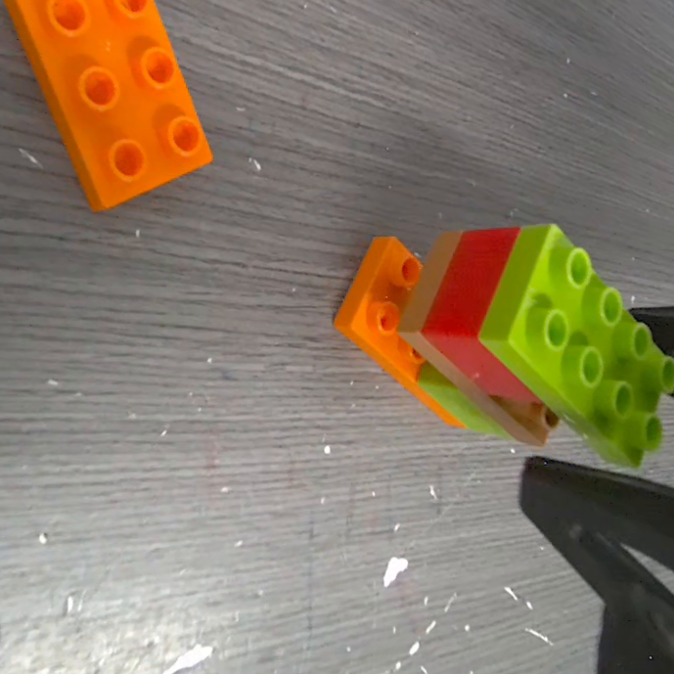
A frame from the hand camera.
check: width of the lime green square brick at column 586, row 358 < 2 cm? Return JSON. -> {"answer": false}
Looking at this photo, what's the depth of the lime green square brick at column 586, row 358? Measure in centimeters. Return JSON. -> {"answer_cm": 16.0}
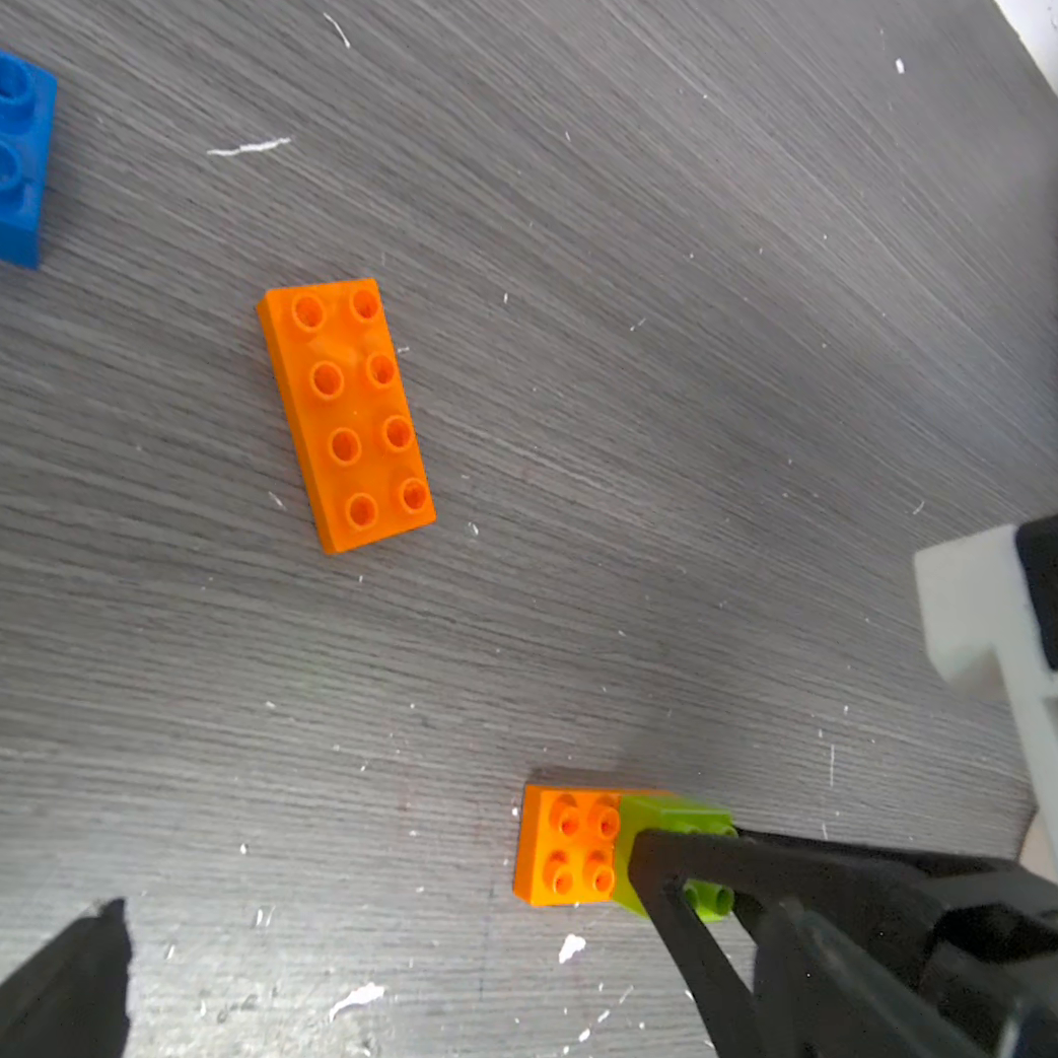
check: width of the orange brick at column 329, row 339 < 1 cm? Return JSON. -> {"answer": false}
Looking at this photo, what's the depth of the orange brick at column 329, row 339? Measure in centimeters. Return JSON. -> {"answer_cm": 17.5}
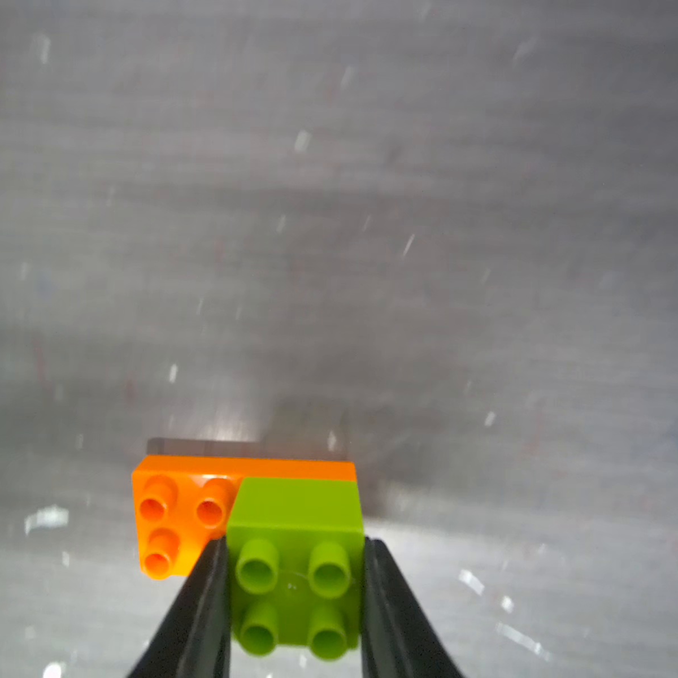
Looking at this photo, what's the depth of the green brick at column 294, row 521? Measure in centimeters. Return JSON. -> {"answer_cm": 8.3}
